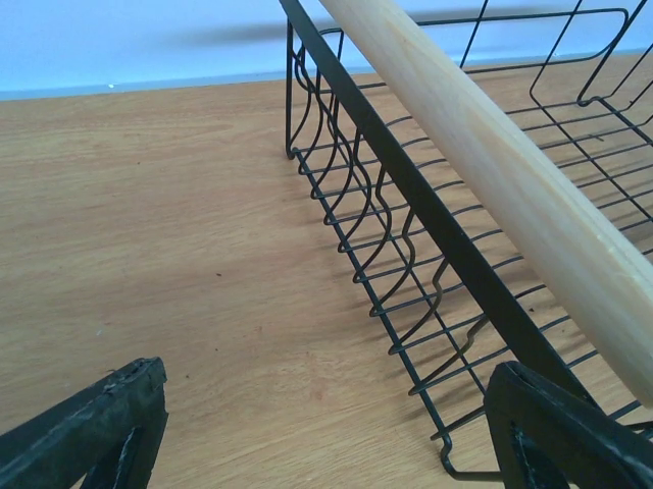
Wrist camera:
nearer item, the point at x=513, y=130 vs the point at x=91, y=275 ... The point at x=513, y=130
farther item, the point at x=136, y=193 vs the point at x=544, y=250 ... The point at x=136, y=193
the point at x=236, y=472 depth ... 21.9 centimetres
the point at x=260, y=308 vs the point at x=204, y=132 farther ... The point at x=204, y=132
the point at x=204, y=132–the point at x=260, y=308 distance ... 18.4 centimetres
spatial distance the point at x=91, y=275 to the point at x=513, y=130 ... 27.2 centimetres
